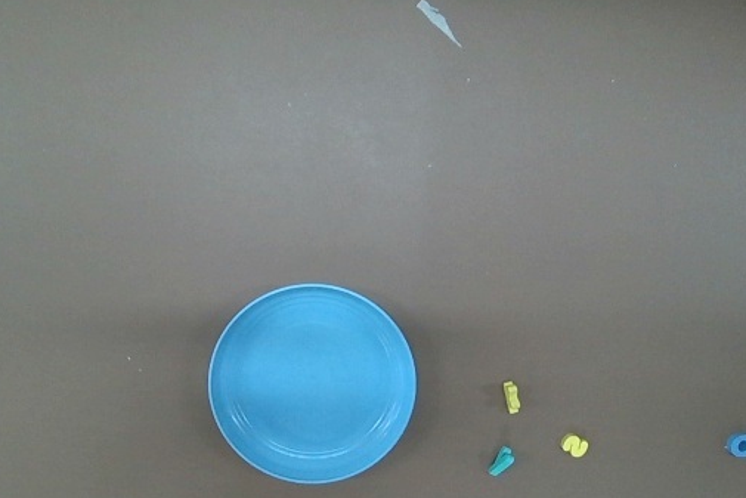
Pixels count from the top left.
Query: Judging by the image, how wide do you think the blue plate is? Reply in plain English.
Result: The span of the blue plate from edge to edge is 198 mm.
